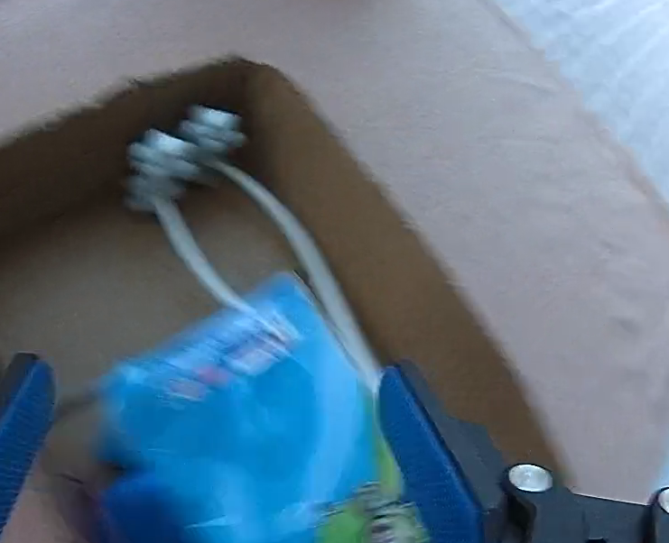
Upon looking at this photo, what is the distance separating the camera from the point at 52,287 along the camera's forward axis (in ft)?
0.73

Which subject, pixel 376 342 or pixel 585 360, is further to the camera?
pixel 585 360

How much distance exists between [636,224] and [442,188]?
0.21 meters

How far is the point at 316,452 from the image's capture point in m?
0.13

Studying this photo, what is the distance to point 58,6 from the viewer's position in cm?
28.3

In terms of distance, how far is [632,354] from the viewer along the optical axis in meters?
0.37

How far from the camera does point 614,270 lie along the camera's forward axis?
0.39 metres

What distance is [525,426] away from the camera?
0.762 feet

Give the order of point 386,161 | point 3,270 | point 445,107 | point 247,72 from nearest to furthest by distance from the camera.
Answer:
point 3,270 < point 247,72 < point 386,161 < point 445,107

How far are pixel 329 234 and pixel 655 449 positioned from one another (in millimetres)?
296

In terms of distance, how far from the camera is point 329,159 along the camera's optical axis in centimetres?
24.5

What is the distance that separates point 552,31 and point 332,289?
16.71 inches

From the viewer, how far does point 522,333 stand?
1.075 feet

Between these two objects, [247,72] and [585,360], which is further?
[585,360]

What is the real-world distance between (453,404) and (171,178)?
167 mm

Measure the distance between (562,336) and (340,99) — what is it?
210 millimetres

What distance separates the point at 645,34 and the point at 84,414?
80.3 cm

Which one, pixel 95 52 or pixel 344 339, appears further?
pixel 95 52

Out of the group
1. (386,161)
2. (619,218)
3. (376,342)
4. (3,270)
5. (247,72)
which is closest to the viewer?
(3,270)

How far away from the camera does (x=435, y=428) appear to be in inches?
3.66

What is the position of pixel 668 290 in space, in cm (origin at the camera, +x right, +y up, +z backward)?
(29.1, -2.4, -41.7)

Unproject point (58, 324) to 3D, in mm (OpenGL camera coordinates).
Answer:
(-118, -25, -220)

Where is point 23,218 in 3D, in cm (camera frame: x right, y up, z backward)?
(-13.6, 2.2, -21.6)
